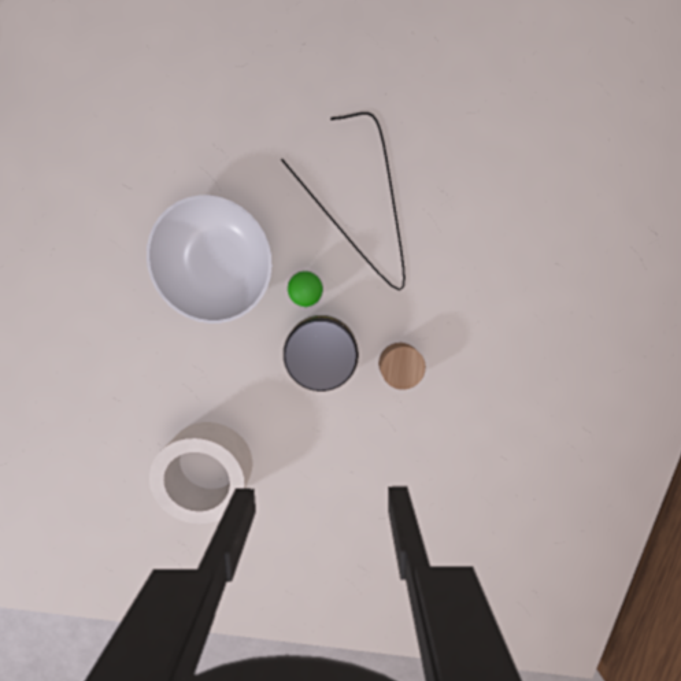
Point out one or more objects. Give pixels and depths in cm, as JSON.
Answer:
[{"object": "cylinder", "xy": [402, 366], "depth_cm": 43.2}, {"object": "ball", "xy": [304, 288], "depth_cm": 40.3}, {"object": "can", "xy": [321, 354], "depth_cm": 42.0}, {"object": "bowl", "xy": [208, 259], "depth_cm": 43.1}]

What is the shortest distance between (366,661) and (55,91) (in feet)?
6.607

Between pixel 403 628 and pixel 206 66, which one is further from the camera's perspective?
pixel 403 628

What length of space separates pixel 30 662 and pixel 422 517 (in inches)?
80.38

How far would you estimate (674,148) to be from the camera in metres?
0.423

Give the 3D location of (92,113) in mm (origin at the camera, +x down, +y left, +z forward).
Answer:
(-236, 258, 406)

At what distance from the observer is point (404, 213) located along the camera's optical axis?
0.430 m

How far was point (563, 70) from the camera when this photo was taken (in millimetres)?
408

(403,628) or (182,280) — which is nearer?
(182,280)

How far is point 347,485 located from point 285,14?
20.72 inches

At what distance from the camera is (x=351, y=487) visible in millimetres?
488

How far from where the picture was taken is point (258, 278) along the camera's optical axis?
0.425 m

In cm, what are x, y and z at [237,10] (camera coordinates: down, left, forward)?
(-32.8, 10.2, 39.3)

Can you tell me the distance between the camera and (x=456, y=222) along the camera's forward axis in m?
0.433

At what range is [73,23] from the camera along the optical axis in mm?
392

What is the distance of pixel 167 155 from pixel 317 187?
0.162 meters

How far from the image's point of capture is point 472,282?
44.5 cm
